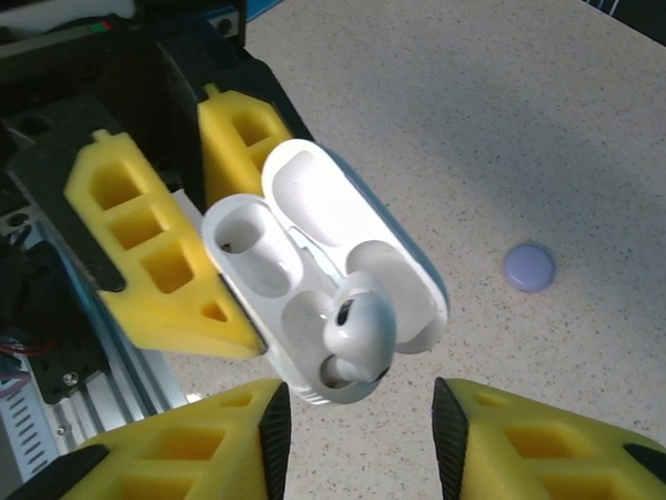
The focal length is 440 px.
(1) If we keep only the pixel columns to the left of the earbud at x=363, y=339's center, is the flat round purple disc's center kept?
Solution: no
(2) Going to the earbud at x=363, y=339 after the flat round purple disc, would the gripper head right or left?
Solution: left
